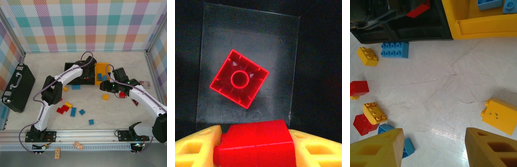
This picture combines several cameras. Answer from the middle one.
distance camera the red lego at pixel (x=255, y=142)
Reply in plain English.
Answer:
Looks like 0.067 meters.
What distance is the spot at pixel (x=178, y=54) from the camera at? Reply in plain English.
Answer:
0.083 meters or so.
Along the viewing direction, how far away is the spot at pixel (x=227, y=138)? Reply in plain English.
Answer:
Roughly 0.074 meters.
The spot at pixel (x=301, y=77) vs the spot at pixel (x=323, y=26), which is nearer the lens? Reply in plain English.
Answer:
The spot at pixel (x=323, y=26), I think.
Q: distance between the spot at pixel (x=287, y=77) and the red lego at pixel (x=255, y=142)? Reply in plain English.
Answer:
The distance is about 0.092 meters.
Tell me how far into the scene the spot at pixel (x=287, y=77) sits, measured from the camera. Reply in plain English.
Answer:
Approximately 0.146 meters.
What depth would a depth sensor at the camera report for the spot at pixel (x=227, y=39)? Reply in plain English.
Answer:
The depth is 0.133 meters.
